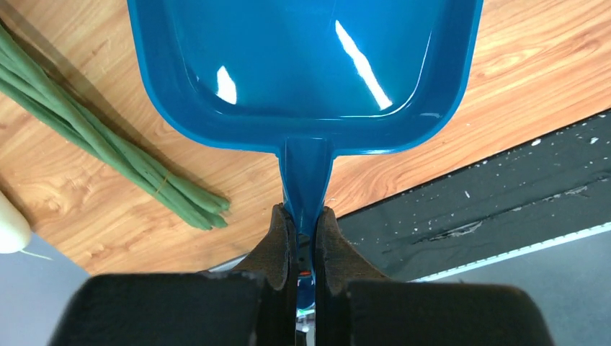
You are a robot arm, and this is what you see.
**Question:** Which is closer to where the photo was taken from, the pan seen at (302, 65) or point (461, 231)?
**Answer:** the pan seen at (302, 65)

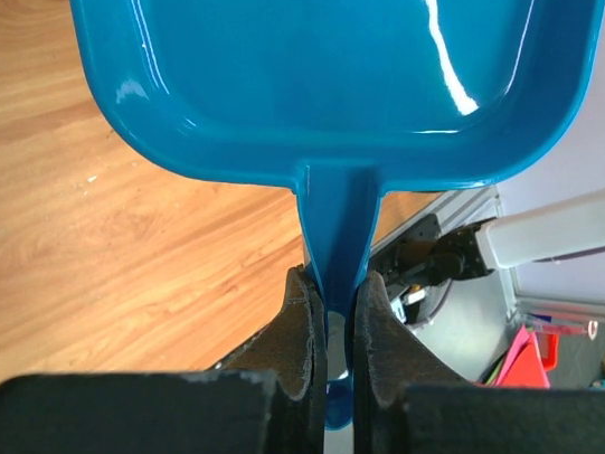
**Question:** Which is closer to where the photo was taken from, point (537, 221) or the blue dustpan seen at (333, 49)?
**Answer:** the blue dustpan seen at (333, 49)

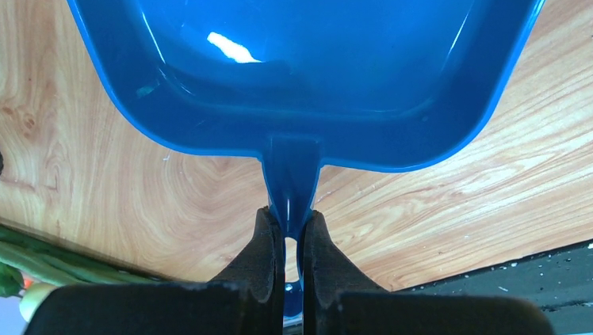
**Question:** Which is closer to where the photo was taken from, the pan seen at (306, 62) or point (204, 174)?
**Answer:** the pan seen at (306, 62)

